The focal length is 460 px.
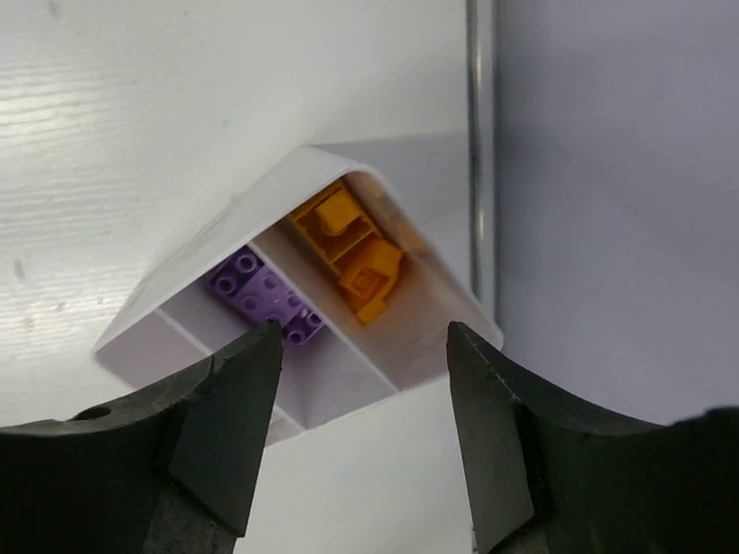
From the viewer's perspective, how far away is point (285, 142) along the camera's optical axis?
0.259 m

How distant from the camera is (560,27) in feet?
0.801

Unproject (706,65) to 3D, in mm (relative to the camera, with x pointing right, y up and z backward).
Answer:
(127, 81, -173)

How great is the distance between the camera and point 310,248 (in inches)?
9.33

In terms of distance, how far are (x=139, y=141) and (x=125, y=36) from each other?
50 mm

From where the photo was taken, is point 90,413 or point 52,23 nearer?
point 90,413

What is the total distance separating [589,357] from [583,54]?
0.172 meters

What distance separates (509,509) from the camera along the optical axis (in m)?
0.076

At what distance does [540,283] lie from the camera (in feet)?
1.023

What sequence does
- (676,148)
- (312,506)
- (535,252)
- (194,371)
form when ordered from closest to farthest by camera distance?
(194,371), (676,148), (535,252), (312,506)

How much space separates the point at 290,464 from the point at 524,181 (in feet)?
0.861

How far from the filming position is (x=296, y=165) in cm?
21.3

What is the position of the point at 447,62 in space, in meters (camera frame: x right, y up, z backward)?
(0.041, 0.126, -0.268)

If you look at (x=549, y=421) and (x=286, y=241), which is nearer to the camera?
(x=549, y=421)

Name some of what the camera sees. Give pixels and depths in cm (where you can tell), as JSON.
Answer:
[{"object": "purple lego", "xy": [266, 297], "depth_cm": 23.8}, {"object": "metal rail", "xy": [479, 150], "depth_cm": 30.1}, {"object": "orange lego", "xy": [353, 260], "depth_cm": 24.9}, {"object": "containers", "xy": [207, 277]}]

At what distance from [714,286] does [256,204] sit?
198 millimetres

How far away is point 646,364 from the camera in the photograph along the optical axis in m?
0.234

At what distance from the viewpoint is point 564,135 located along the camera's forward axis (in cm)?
25.9
